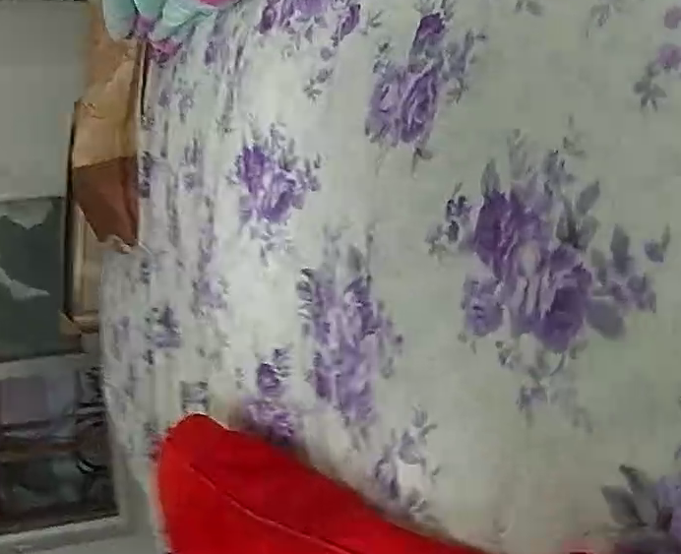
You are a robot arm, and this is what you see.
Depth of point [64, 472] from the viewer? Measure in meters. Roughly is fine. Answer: 2.08 meters
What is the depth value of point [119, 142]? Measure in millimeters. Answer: 690 millimeters
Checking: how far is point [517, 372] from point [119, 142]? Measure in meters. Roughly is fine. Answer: 0.67 meters
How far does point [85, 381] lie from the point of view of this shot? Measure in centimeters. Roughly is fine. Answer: 204 centimeters
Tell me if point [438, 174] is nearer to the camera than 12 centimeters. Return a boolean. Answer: False
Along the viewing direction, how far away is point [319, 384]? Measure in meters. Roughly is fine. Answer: 0.23 meters
